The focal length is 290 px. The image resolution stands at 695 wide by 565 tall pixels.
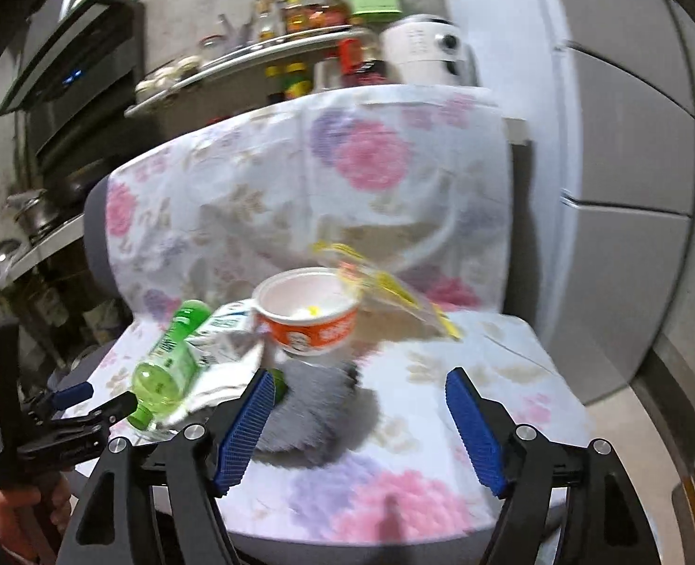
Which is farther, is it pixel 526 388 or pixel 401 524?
pixel 526 388

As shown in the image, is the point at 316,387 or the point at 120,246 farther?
the point at 120,246

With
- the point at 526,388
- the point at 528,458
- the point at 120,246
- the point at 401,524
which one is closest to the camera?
the point at 528,458

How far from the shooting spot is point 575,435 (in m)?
0.18

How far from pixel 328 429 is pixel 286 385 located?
0.07 meters

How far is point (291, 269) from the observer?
45.5 cm

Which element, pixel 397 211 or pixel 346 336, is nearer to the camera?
pixel 346 336

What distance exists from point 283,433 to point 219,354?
0.459 ft

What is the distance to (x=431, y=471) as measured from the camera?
0.20 meters

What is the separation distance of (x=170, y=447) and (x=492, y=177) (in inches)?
17.45

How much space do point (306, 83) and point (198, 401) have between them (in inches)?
31.90

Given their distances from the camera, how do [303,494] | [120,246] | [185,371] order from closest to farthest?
[303,494]
[185,371]
[120,246]

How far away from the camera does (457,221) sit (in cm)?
39.3

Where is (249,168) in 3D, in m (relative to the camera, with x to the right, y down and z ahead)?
(-0.147, -0.173, 0.397)

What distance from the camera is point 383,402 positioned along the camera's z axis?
11.15 inches

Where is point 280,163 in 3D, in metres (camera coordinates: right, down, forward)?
(-0.100, -0.177, 0.397)

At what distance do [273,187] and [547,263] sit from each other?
51.0 centimetres

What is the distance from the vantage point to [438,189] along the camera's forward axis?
1.259 ft

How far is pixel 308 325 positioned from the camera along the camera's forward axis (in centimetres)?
32.5

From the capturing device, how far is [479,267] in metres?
0.42

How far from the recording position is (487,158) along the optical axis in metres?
0.35

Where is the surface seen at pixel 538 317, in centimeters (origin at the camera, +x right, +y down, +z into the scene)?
(40.0, 6.9, 51.1)

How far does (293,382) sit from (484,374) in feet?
0.67
